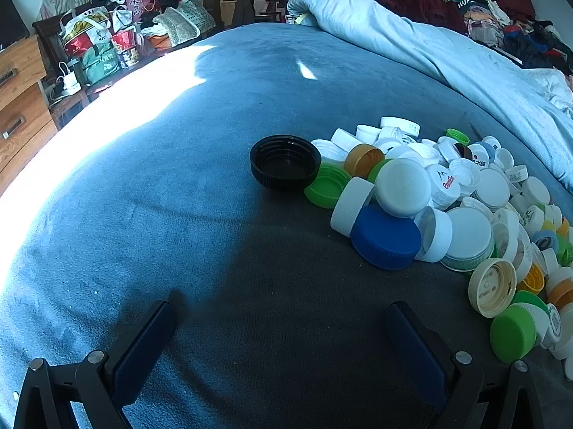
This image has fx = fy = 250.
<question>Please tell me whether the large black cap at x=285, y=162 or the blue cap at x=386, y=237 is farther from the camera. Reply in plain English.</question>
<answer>Between the large black cap at x=285, y=162 and the blue cap at x=386, y=237, the greater distance from the camera belongs to the large black cap.</answer>
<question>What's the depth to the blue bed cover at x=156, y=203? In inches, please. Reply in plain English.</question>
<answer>The blue bed cover at x=156, y=203 sits 5.8 in from the camera.</answer>
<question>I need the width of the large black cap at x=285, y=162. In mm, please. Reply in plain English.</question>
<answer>The real width of the large black cap at x=285, y=162 is roughly 40 mm.</answer>
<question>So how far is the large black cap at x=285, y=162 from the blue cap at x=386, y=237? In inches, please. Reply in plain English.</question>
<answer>As the crow flies, the large black cap at x=285, y=162 to the blue cap at x=386, y=237 is 2.8 in.</answer>
